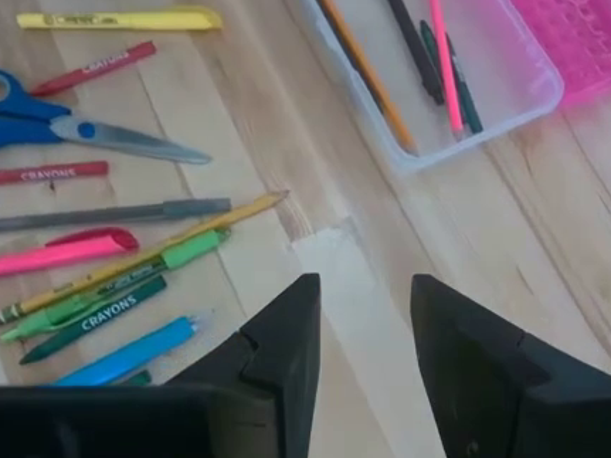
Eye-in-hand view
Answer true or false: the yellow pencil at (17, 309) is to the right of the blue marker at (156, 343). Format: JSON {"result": "false"}
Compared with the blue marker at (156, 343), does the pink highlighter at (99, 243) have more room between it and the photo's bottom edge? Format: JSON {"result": "yes"}
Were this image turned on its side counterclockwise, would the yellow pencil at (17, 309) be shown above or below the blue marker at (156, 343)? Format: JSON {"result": "below"}
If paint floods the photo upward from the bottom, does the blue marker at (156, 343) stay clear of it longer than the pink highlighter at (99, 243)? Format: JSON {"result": "no"}
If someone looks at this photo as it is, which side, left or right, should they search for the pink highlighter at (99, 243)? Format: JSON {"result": "left"}
